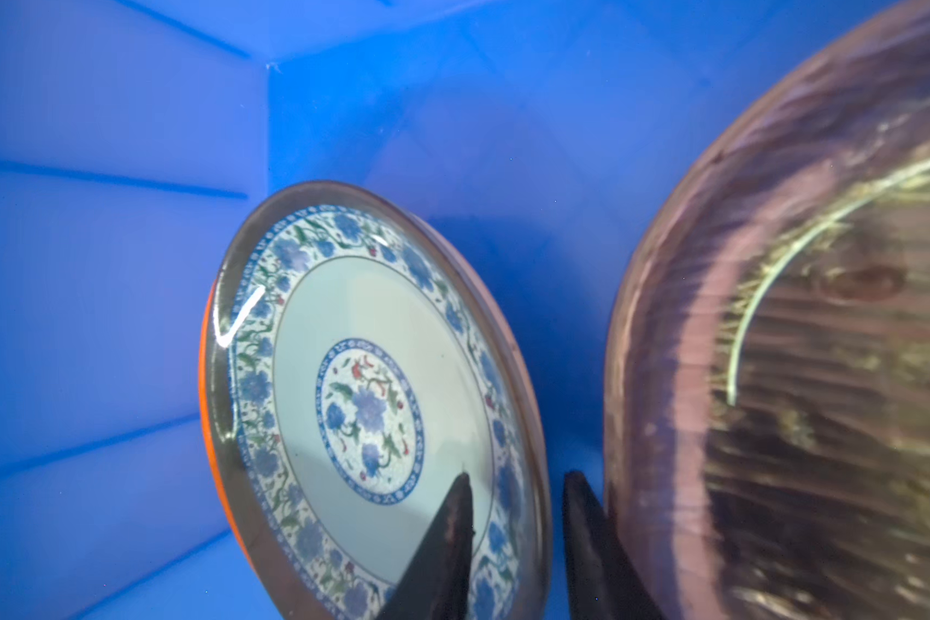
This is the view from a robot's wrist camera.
How far must you still advance to be level with the teal-patterned plate at x=358, y=372?
[a] 3.9 centimeters
[b] 5.6 centimeters
a
How far should the end effector advance along its axis to be level with the orange plate at x=202, y=362?
[a] 3.1 centimeters
[b] 5.6 centimeters
[c] 0.9 centimeters
[d] 1.7 centimeters
b
Compute the displacement from the fingertips to the brownish translucent plate at x=840, y=362 in the end-effector frame.
[a] right by 6.1 centimeters / down by 4.5 centimeters / back by 0.6 centimeters
[b] left by 6.1 centimeters / down by 4.5 centimeters / back by 0.6 centimeters
[c] left by 6.1 centimeters / up by 4.5 centimeters / back by 0.6 centimeters
[d] right by 6.1 centimeters / up by 4.5 centimeters / back by 0.6 centimeters
d
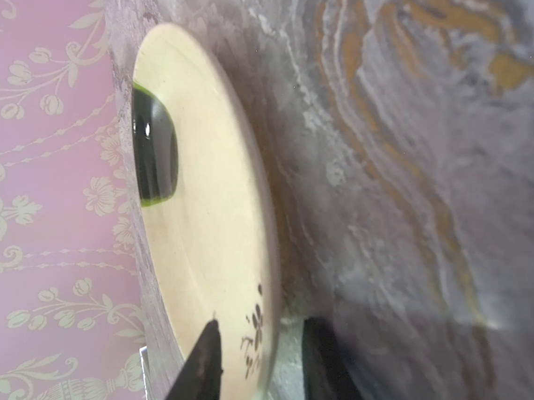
How far must you still advance to be level with the cream plate at x=208, y=200?
[a] 9.0 centimeters
[b] 3.9 centimeters
[c] 5.9 centimeters
c
